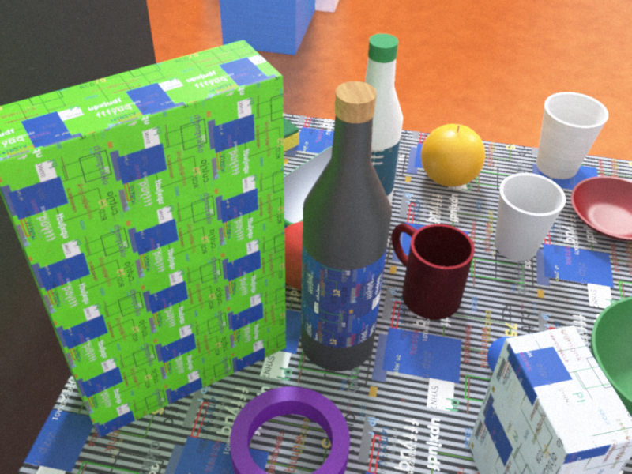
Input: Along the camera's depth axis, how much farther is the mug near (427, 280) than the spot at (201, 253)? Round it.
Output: 0.15 meters
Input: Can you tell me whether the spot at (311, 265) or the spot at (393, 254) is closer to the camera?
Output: the spot at (311, 265)
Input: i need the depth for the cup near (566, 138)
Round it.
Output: 0.86 meters
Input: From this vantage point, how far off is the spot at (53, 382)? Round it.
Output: 0.84 meters
